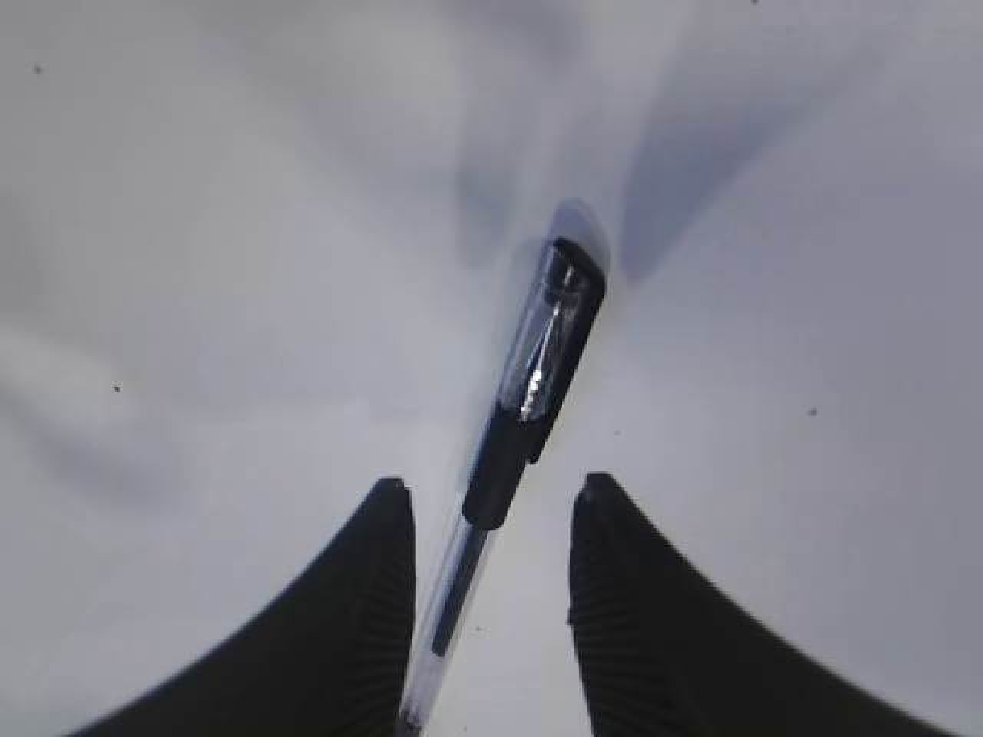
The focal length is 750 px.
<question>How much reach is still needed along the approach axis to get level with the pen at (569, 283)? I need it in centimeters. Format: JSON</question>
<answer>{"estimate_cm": 3.2}</answer>
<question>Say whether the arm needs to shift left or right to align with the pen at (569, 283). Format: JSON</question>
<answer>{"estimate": "right"}</answer>
